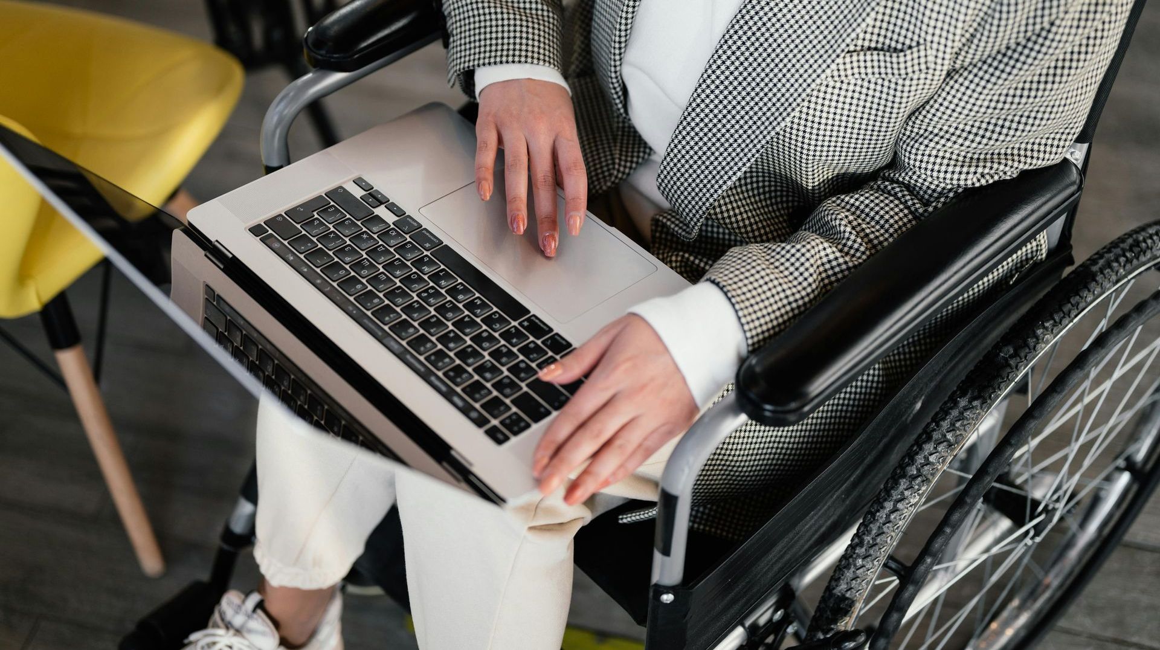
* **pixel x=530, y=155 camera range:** 130 centimetres
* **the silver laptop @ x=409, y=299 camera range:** 115 centimetres
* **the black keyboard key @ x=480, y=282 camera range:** 118 centimetres
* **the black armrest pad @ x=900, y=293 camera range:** 109 centimetres
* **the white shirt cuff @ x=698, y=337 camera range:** 112 centimetres
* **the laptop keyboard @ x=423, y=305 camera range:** 115 centimetres
